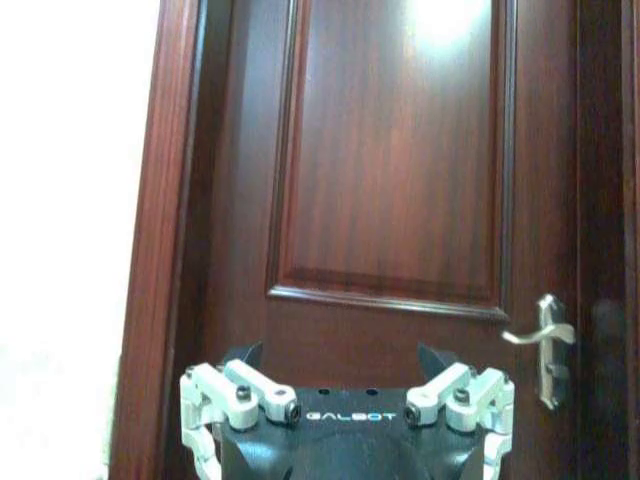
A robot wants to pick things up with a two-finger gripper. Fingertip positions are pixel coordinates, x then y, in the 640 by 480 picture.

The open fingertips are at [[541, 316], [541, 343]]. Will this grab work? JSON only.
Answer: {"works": true}

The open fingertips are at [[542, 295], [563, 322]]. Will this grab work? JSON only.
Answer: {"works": false, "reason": "finger_hits_object"}

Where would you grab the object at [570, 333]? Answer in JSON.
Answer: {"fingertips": [[528, 319], [530, 347]]}

